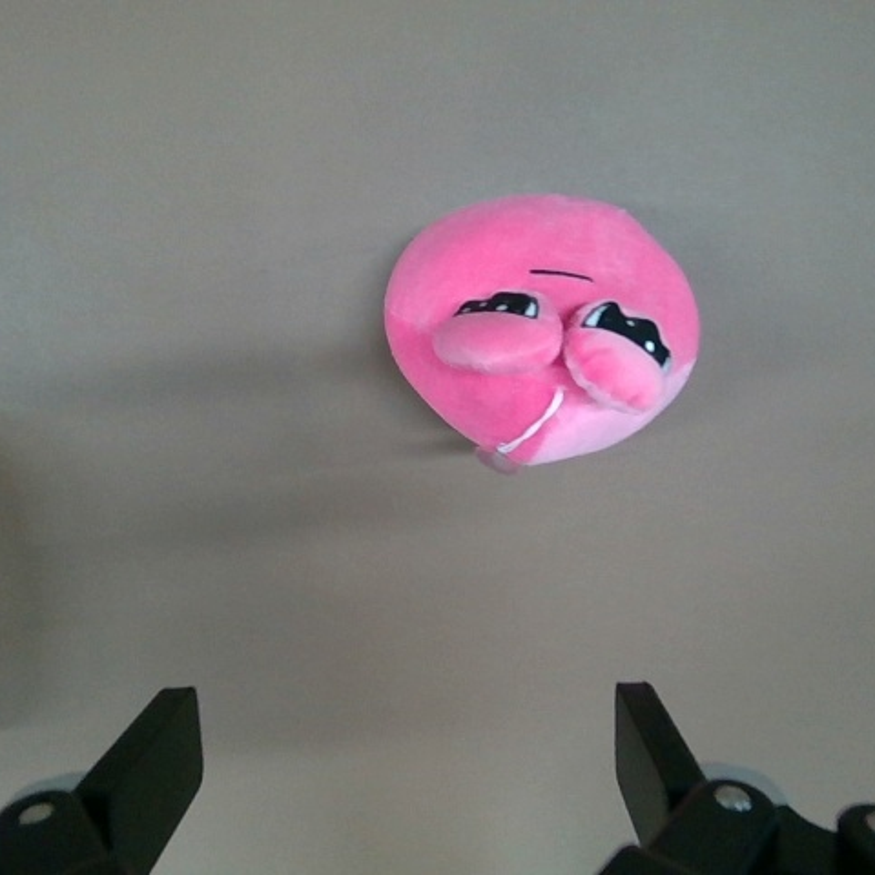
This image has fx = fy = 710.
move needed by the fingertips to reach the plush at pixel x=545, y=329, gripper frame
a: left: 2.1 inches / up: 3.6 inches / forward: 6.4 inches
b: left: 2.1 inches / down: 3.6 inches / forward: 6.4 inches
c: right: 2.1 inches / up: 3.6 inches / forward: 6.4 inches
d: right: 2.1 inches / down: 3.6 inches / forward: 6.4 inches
c
